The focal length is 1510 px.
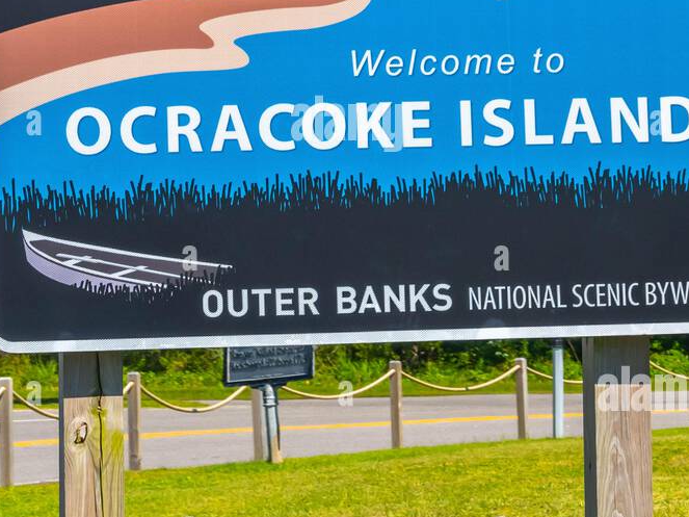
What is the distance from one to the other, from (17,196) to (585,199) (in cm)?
208

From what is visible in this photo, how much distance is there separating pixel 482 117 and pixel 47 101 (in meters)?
1.58

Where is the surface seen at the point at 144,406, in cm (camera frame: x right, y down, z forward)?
(-337, 249, 2577)

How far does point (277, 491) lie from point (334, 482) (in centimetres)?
76

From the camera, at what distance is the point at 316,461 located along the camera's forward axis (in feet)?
52.4

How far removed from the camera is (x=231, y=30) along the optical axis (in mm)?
5478

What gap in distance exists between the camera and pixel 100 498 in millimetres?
5504

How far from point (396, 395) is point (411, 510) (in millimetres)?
6337

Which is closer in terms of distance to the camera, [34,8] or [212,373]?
[34,8]

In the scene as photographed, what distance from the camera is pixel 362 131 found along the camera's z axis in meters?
5.50

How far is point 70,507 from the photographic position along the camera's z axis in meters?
5.49

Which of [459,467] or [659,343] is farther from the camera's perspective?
[659,343]

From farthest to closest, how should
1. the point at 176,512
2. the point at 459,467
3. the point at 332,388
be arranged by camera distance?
the point at 332,388, the point at 459,467, the point at 176,512

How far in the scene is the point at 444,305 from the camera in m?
5.55

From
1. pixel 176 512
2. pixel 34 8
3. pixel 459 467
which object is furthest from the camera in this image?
pixel 459 467

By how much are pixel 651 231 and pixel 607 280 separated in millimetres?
250

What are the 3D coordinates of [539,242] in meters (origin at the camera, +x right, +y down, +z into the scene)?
(0.72, -0.06, 5.59)

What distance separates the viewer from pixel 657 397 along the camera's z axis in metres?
26.0

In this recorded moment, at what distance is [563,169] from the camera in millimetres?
5575

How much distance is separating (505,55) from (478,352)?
2893 centimetres

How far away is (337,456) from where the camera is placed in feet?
54.6

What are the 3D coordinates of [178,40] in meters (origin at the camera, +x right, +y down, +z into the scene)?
(-0.60, -0.79, 5.46)

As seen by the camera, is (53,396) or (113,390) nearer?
(113,390)
